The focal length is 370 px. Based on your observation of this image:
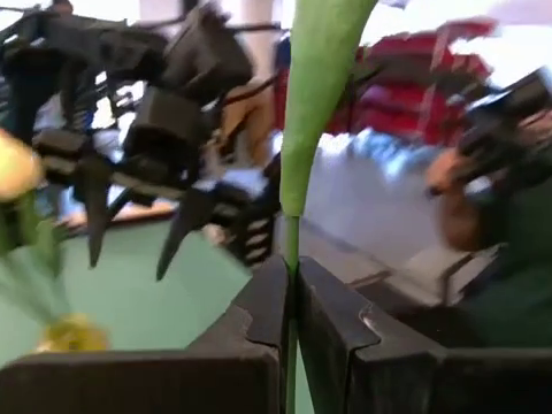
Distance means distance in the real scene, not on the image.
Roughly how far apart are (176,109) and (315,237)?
273.6cm

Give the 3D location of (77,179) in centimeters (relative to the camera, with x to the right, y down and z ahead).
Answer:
(-16.3, -2.2, 29.7)

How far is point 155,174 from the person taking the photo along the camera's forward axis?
1.039 ft

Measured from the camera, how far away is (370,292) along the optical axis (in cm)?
222.3

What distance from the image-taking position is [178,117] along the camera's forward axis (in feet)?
0.985

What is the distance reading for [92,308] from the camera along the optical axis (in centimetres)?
54.5

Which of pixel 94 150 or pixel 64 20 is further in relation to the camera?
pixel 64 20

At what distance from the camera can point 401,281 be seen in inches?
94.82

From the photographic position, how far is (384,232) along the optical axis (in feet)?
10.337

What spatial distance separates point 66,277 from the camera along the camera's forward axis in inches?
24.00

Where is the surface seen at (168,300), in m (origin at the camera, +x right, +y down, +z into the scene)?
(-0.172, 0.150, 0.585)

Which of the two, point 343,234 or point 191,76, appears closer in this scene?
point 191,76

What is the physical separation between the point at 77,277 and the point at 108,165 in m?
0.406

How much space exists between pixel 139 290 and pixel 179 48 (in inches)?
16.16

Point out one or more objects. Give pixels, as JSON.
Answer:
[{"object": "thin green flower stem", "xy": [290, 230]}, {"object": "broad green leaf", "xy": [320, 69]}]

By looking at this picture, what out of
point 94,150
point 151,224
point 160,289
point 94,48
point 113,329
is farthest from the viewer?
point 151,224

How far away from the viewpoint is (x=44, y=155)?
0.941 feet

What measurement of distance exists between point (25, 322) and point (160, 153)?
14.79 inches
